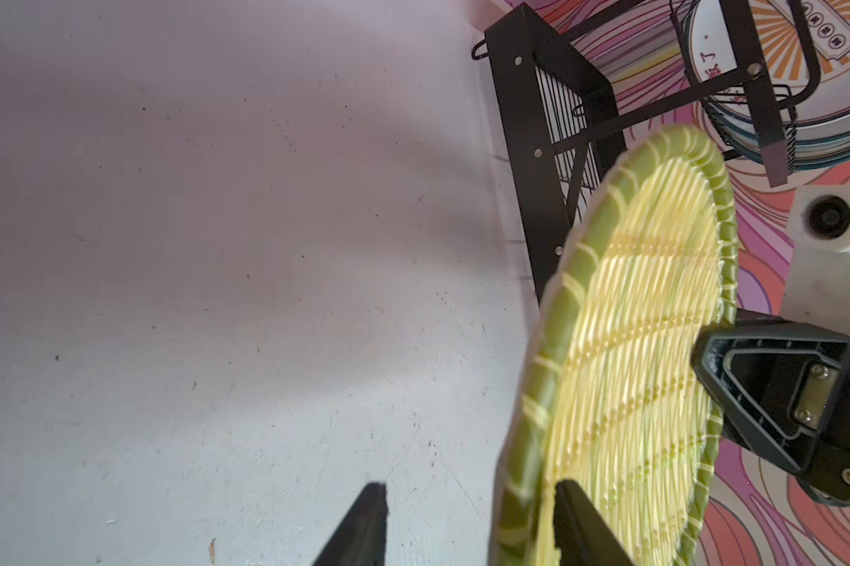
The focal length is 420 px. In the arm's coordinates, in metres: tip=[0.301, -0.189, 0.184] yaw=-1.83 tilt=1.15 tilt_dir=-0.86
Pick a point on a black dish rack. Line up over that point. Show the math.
Black dish rack: pixel (537, 125)
Where the gripper would land: (180, 479)
Gap right in the picture ≈ 0.223 m
Gap up in the picture ≈ 0.293 m
Picture right, in the arm's axes = (cos(yaw), sin(yaw)) = (cos(-1.83), sin(-1.83)) = (-0.256, -0.967)
Picture up, in the arm's axes = (-sin(yaw), cos(yaw)) = (0.967, -0.256)
Move = gap right × picture right + gap up × picture up = 0.223 × (-0.256, -0.967) + 0.293 × (0.967, -0.256) = (0.226, -0.291) m
Goal = tip + move = (0.301, -0.189) + (0.226, -0.291) = (0.527, -0.480) m
Length of the move = √(0.226² + (-0.291)²) = 0.368 m
Already lined up (within 0.02 m)? 0.368 ≥ 0.02, so no
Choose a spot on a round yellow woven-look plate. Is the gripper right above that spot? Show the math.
Round yellow woven-look plate: pixel (617, 416)
Where the gripper would land: (180, 479)
Gap right in the picture ≈ 0.060 m
Gap up in the picture ≈ 0.021 m
Picture right, in the arm's axes = (cos(yaw), sin(yaw)) = (cos(-1.83), sin(-1.83)) = (-0.256, -0.967)
Picture up, in the arm's axes = (-sin(yaw), cos(yaw)) = (0.967, -0.256)
Move = gap right × picture right + gap up × picture up = 0.060 × (-0.256, -0.967) + 0.021 × (0.967, -0.256) = (0.005, -0.063) m
Goal = tip + move = (0.301, -0.189) + (0.005, -0.063) = (0.306, -0.252) m
Length of the move = √(0.005² + (-0.063)²) = 0.063 m
Lined up (within 0.02 m)? 0.063 ≥ 0.02, so no
